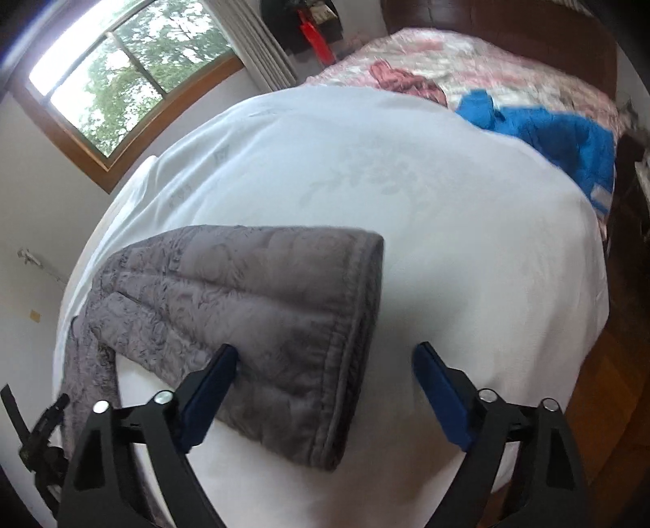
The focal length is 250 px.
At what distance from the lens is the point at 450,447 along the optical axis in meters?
0.079

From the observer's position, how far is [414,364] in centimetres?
10.1

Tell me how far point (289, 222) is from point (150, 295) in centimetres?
14.3

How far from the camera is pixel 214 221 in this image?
0.204 m

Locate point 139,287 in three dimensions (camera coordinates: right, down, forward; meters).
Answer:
(-0.188, 0.011, 0.201)

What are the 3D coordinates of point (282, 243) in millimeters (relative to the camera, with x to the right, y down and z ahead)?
(-20, -16, 114)

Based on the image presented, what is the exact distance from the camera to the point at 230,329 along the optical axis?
0.382ft

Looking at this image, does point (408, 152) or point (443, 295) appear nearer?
point (443, 295)

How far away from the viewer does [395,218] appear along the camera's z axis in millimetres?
138

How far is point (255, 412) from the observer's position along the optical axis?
0.103 m

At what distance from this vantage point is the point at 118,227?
45.1 centimetres

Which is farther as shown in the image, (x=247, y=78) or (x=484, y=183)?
(x=247, y=78)

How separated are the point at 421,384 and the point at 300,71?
86.55 inches

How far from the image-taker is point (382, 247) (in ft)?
0.343

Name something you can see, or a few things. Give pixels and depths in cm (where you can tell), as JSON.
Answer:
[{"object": "blue garment", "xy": [569, 134]}, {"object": "sleeve cuff", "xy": [349, 345], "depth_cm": 9.4}, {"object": "floral bedspread", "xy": [466, 65]}]

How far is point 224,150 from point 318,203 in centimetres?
18.9

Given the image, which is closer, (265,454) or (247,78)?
(265,454)

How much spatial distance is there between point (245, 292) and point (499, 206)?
0.548 feet
